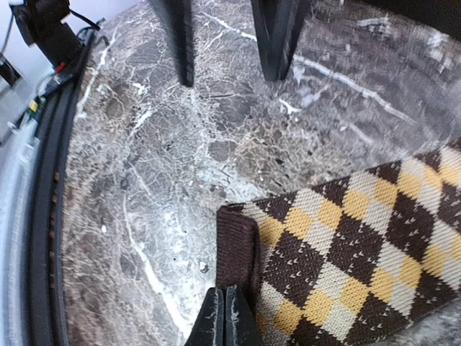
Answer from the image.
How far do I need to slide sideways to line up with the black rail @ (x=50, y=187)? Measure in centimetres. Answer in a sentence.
The left/right gap between the gripper fingers and the black rail @ (x=50, y=187) measures 15 centimetres left.
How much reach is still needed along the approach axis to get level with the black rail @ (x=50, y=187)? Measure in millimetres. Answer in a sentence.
Only counting the approach direction, the black rail @ (x=50, y=187) is forward of the fingertip plane by 94 millimetres.
